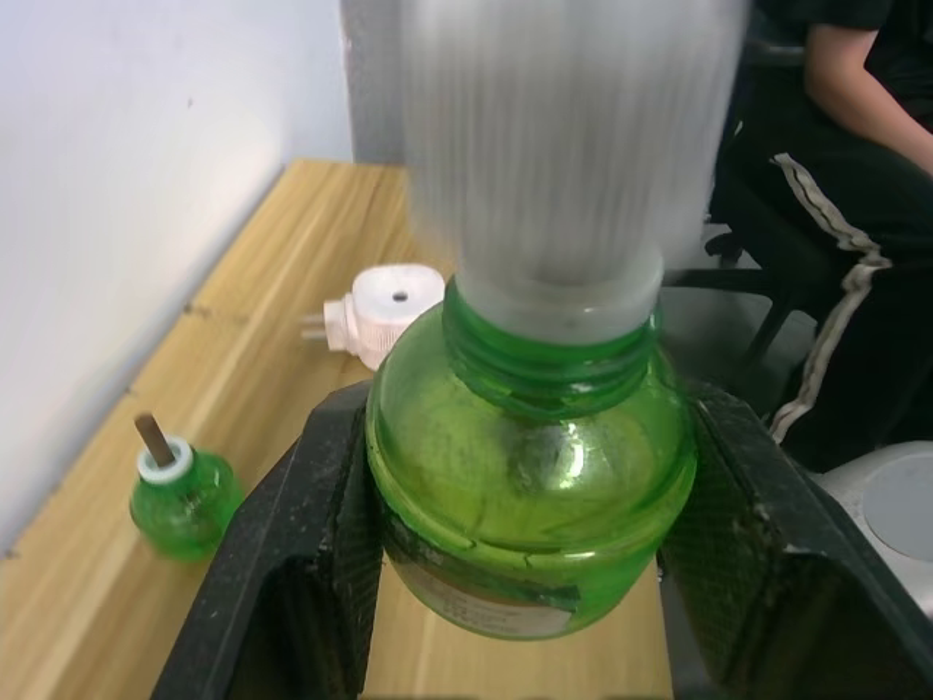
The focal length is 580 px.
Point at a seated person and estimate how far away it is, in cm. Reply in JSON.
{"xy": [860, 88], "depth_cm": 82.8}
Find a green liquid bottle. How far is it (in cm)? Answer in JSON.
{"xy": [525, 481], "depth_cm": 6.3}
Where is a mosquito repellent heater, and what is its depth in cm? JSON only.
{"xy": [387, 304], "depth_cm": 33.0}
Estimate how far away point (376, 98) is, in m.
0.69
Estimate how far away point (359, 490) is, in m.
0.07
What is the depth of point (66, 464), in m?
0.30
